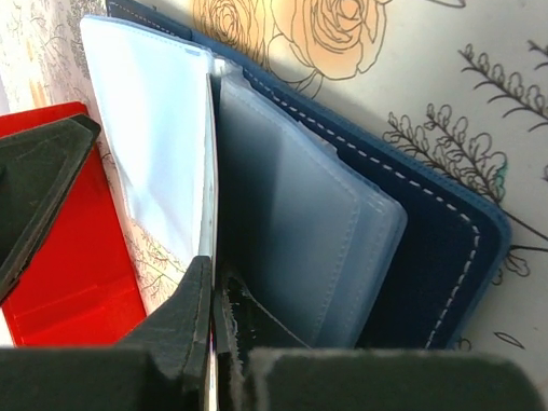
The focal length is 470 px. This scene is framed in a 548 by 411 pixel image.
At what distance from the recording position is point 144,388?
3.3cm

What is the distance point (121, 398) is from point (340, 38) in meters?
0.086

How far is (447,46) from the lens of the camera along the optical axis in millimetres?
80

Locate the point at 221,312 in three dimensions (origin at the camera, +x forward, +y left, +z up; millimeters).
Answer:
(94, 11, -22)

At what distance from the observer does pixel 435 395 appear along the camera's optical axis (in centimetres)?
3.2

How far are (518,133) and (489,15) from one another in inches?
0.72

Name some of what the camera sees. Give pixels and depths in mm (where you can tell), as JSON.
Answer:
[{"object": "thin white card", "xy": [209, 191]}, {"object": "card holder", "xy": [425, 235], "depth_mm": 87}]

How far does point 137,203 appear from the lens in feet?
0.639

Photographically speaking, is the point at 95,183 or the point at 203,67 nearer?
the point at 203,67

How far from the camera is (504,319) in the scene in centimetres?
8.7

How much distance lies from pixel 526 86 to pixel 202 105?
0.276 feet

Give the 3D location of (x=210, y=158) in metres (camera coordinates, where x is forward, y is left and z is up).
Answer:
(0.133, 0.019, 0.014)

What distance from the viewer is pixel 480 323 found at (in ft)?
0.299

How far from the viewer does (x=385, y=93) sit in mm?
93

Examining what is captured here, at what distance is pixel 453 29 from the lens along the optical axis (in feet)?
0.257

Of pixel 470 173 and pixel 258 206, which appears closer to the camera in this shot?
pixel 470 173

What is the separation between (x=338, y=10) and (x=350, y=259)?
0.165 feet
